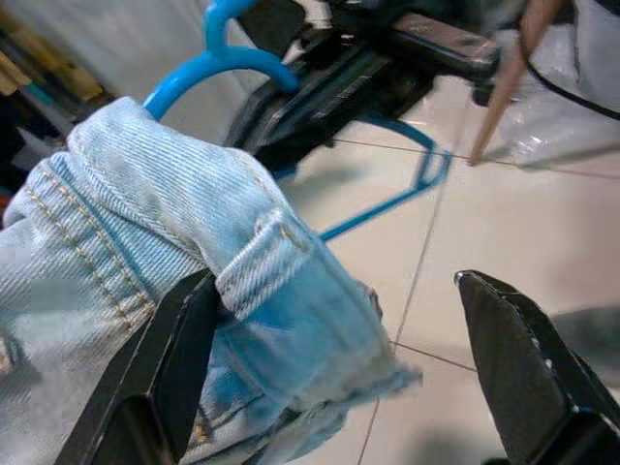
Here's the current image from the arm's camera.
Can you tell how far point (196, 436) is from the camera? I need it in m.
0.112 meters

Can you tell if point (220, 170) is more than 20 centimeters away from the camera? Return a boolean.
False

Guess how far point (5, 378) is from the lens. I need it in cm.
10.4 centimeters

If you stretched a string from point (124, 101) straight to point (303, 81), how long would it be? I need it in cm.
6.4 centimeters

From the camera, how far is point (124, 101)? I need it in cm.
12.6 centimeters

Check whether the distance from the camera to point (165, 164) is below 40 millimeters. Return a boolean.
False

